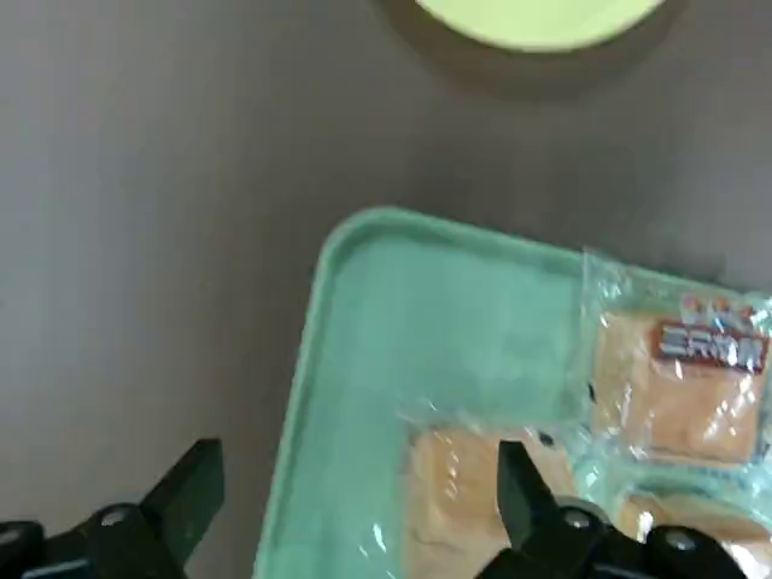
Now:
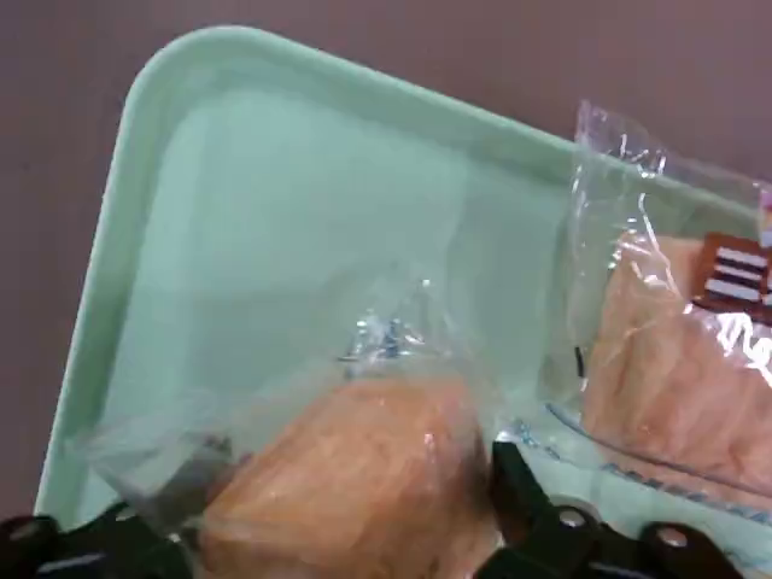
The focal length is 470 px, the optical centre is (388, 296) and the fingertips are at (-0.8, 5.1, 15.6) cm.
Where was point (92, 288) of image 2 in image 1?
[302, 381]
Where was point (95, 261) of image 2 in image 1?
[304, 365]
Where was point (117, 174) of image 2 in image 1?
[318, 309]
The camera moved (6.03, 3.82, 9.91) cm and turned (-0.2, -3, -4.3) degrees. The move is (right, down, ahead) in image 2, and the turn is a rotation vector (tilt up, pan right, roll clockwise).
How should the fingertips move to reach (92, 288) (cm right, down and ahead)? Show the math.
Match in image 1: (302, 381)
Lens distortion: small
With the camera's turn undone = (302, 381) rotated by (0.2, 3, 4.3) degrees = (321, 373)
Shift in x = 321 - 92 = 229 px
Pixels from centre = 321 - 388 = -67 px
Depth = (focal length * move right - pixels from centre * move ahead) / shift = (470 * 6.03 - (-67) * 9.91) / 229 = (2834.1 - (-663.97)) / 229 = 3498.07 / 229 = 15.3 cm
Right of the camera = (x - centre x) * depth / focal length = (92 - 388) * 15.3 / 470 = -9.6 cm
Down from the camera = (y - centre y) * depth / focal length = (288 - 296) * 15.3 / 470 = -0.3 cm
From the fingertips = (right, down, depth) - fingertips = (-9.6, -0.3, 15.3) - (-0.8, 5.1, 15.6) = (-8.8, -5.4, -0.3) cm
Is that point where the fingertips would close? no
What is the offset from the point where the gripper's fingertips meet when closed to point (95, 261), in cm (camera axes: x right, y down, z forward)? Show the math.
Match in image 1: (304, 365)
Lens distortion: small
With the camera's turn undone = (304, 365) rotated by (0.2, 3, 4.3) degrees = (324, 357)
Shift in x = 324 - 95 = 229 px
Pixels from centre = 324 - 388 = -64 px
Depth = (focal length * move right - pixels from centre * move ahead) / shift = (470 * 6.03 - (-64) * 9.91) / 229 = (2834.1 - (-634.24)) / 229 = 3468.34 / 229 = 15.1 cm
Right of the camera = (x - centre x) * depth / focal length = (95 - 388) * 15.1 / 470 = -9.4 cm
Down from the camera = (y - centre y) * depth / focal length = (261 - 296) * 15.1 / 470 = -1.1 cm
From the fingertips = (right, down, depth) - fingertips = (-9.4, -1.1, 15.1) - (-0.8, 5.1, 15.6) = (-8.6, -6.2, -0.5) cm
Is that point where the fingertips would close? no
